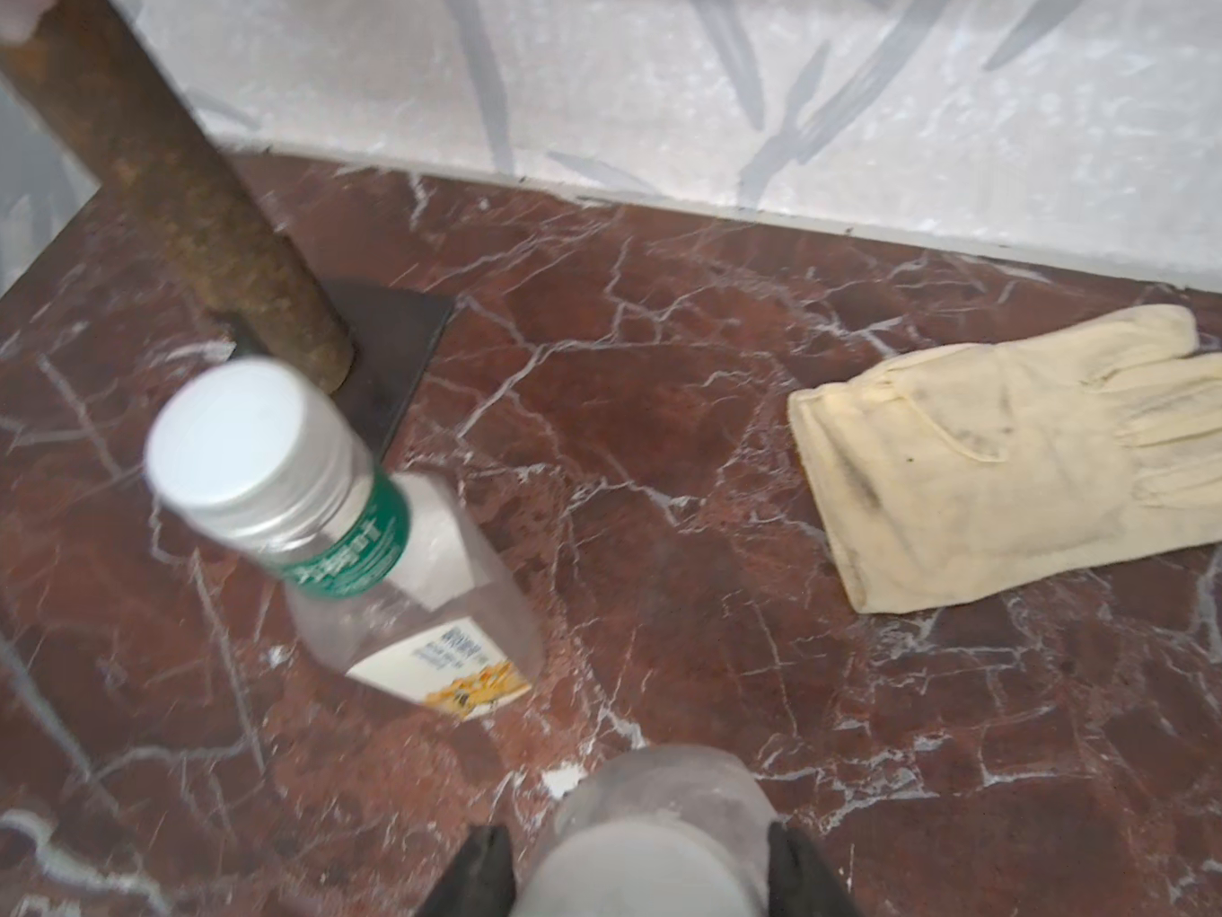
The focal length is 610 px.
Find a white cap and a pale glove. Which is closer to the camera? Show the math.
White cap: at (250, 447), depth ≈ 13.9 cm
Pale glove: at (997, 466), depth ≈ 33.6 cm
Compare the depths: 13.9 < 33.6
Closer: white cap
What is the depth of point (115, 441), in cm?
40.9
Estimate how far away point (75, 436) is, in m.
0.414
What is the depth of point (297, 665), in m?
0.332
